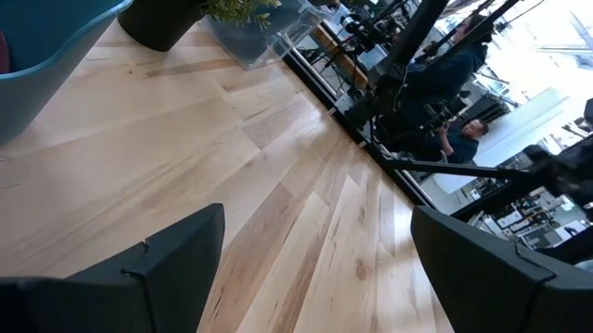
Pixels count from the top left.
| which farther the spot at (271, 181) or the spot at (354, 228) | spot at (354, 228) |
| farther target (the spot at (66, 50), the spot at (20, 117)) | spot at (20, 117) |
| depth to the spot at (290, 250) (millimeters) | 327 |
